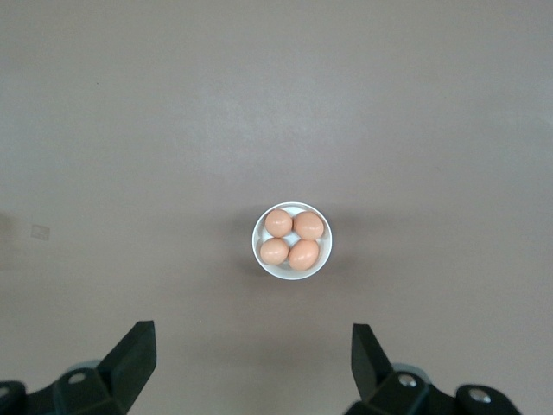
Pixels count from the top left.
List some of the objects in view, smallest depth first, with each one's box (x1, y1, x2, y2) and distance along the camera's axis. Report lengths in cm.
1. brown egg: [264, 209, 293, 238], 49.3 cm
2. brown egg: [294, 212, 324, 240], 49.8 cm
3. brown egg: [260, 238, 289, 265], 49.8 cm
4. brown egg: [289, 239, 319, 271], 50.3 cm
5. white bowl: [252, 201, 332, 280], 52.1 cm

